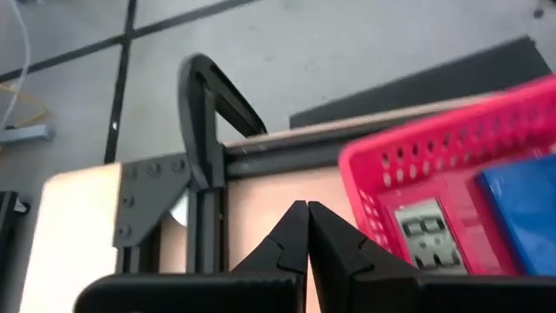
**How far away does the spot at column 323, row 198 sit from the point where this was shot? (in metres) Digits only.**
0.181

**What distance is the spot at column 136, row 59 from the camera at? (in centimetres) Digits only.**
149.8

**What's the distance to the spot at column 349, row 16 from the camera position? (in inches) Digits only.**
46.1

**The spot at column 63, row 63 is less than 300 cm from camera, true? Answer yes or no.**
Yes.

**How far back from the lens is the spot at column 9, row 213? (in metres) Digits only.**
1.379

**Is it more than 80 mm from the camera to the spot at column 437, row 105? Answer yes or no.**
Yes.

